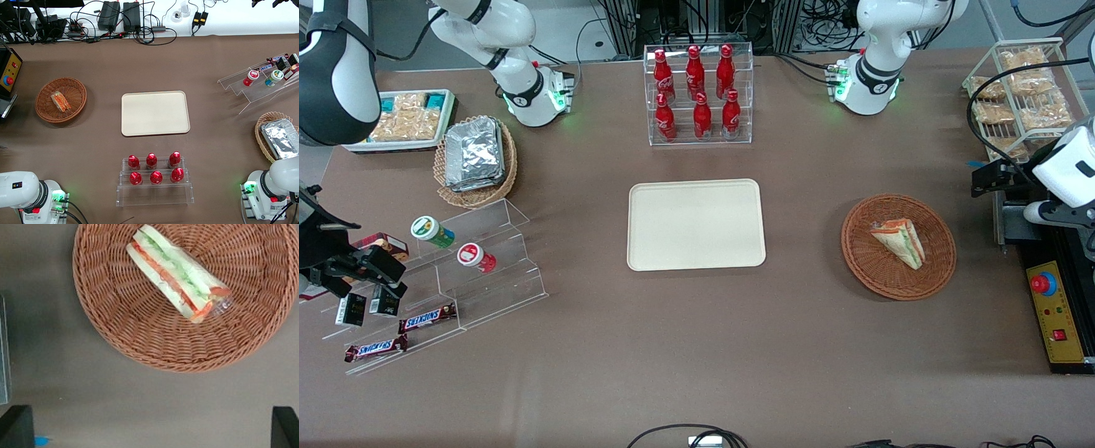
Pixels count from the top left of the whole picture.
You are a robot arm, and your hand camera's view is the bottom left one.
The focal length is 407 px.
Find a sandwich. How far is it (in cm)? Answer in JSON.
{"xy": [178, 274], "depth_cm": 48.1}
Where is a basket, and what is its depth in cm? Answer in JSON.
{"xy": [267, 309], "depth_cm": 55.3}
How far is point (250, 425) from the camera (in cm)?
65.8
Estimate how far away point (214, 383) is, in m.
0.635
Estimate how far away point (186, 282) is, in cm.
47.3
